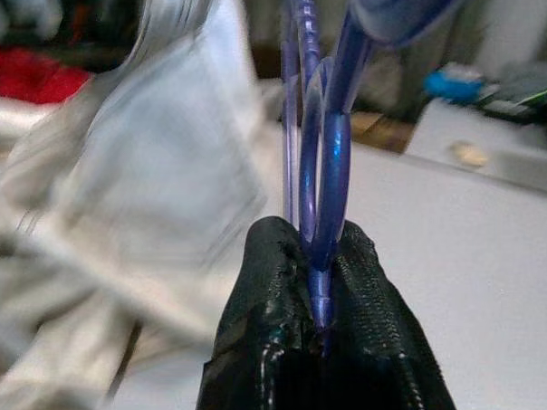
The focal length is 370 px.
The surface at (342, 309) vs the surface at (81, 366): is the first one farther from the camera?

no

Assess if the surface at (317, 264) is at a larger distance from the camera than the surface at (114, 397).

no

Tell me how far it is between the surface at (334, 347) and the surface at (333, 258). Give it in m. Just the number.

0.018

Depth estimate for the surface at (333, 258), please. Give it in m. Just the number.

0.074

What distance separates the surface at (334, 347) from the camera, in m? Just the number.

0.063

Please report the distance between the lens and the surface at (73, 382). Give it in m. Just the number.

0.283

